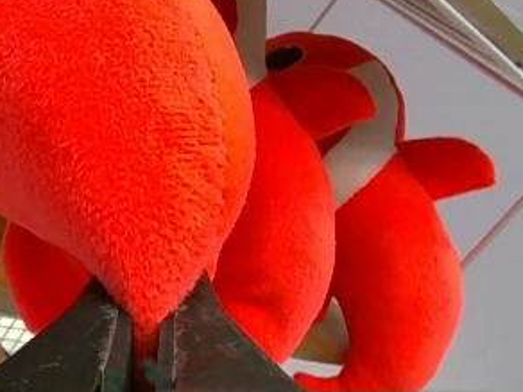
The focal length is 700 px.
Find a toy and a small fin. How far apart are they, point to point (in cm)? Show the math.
Toy: pixel (396, 285), depth ≈ 31.8 cm
Small fin: pixel (452, 167), depth ≈ 33.2 cm
Gap in the image plane ≈ 6.2 cm
Depth gap = 33.2 - 31.8 = 1.4 cm
Distance = √(gap in the image plane² + depth gap²) = √(6.2² + 1.4²) = 6.4 cm
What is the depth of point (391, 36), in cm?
58.4
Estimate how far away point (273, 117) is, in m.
0.274
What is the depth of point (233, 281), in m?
0.262
